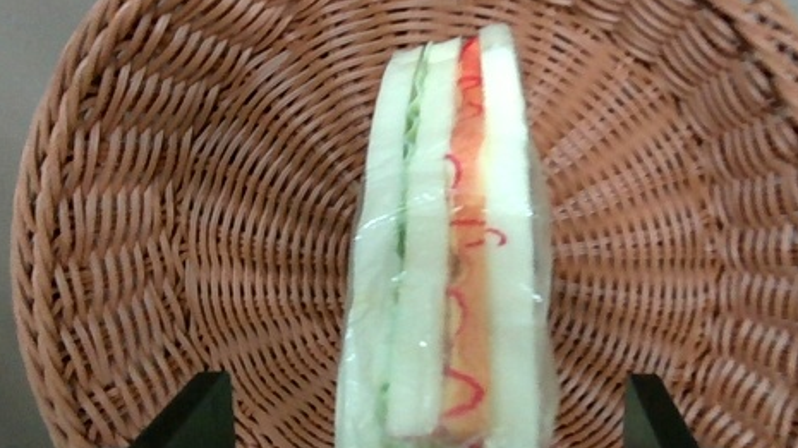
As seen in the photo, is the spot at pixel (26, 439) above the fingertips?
no
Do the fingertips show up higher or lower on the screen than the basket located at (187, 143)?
lower
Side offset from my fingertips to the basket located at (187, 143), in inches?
left by 4.1 in
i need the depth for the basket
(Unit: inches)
approximately 10.3 in
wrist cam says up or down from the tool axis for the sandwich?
up
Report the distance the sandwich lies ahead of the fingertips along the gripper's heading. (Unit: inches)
approximately 0.5 in
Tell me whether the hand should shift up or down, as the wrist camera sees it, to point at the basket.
up
